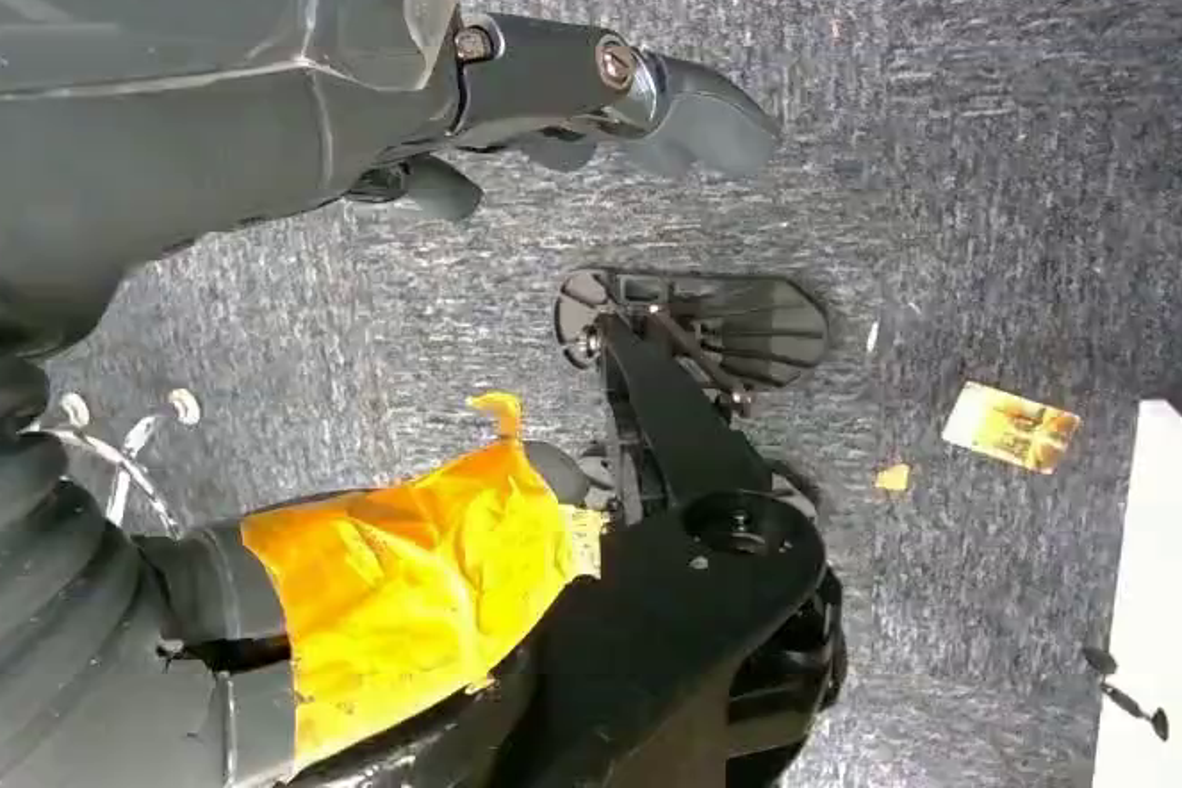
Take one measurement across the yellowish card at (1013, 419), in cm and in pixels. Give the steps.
Actual size ~ 5.3 cm
Opposite edges: (1001, 458), (1021, 397)
Size in the image = sqrt((1021 - 1001)**2 + (458 - 397)**2) = 64 px
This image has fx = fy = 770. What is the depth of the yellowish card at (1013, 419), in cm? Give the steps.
Distance = focal length * actual size / size in the image = 770 * 5.3 / 64 = 63.8 cm
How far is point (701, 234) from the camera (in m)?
0.646
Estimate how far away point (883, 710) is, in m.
0.735
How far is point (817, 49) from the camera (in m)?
0.571
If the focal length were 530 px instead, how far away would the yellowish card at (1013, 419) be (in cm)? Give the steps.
Distance = focal length * actual size / size in the image = 530 * 5.3 / 64 = 43.9 cm
